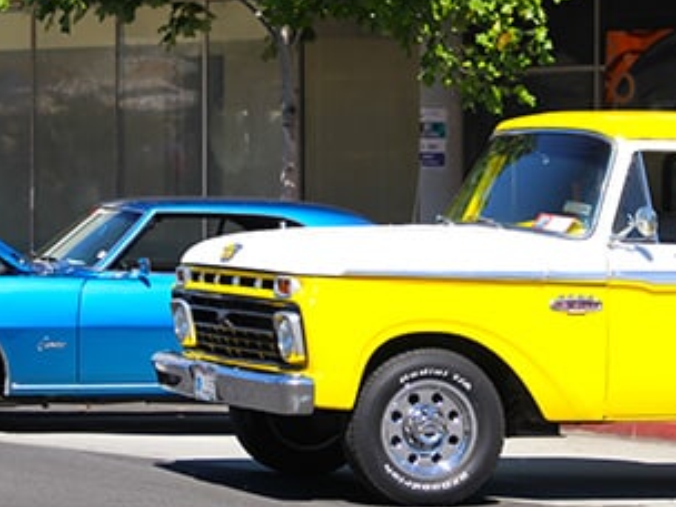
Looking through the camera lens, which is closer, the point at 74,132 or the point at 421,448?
the point at 421,448

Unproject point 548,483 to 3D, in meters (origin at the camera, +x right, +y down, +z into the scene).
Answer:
(1.23, 1.34, 13.11)

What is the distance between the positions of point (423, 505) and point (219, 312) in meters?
1.53

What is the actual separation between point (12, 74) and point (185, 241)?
48.0 feet

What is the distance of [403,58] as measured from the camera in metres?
25.2

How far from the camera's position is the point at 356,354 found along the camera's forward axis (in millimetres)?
11341

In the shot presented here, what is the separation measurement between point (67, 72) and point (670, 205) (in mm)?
17729

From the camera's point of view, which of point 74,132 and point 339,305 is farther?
point 74,132

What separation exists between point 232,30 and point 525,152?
1484 centimetres

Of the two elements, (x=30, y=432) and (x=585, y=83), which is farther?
(x=585, y=83)

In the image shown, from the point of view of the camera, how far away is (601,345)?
11.6 m

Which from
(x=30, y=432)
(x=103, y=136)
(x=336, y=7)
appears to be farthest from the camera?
(x=103, y=136)

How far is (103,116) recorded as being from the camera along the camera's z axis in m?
28.4

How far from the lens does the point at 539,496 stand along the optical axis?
488 inches

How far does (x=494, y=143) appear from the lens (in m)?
12.7

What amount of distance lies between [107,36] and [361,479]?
17.4 meters

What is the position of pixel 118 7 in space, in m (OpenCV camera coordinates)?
(-2.04, -2.29, 20.90)

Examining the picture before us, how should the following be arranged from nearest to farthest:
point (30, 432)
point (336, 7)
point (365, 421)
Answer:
point (365, 421)
point (30, 432)
point (336, 7)

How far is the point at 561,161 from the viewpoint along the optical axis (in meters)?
12.1

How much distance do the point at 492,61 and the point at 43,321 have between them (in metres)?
7.06

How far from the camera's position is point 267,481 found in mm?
12674

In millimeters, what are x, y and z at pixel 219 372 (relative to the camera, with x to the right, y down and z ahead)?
(-620, 620, 11756)

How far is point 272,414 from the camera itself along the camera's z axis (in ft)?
40.9
